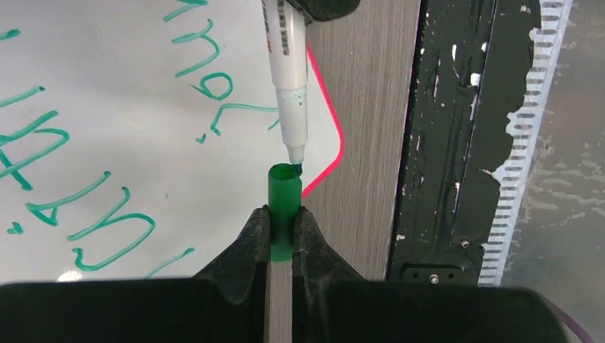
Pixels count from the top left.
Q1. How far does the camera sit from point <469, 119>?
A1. 14.9 inches

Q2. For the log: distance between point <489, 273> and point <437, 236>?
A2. 3.2 inches

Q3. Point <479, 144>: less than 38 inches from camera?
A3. Yes

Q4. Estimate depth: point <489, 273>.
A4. 17.5 inches

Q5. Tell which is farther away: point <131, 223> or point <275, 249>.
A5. Point <131, 223>

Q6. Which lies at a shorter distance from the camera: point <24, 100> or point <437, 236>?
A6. Point <24, 100>

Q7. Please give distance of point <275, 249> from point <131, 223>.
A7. 5.8 inches

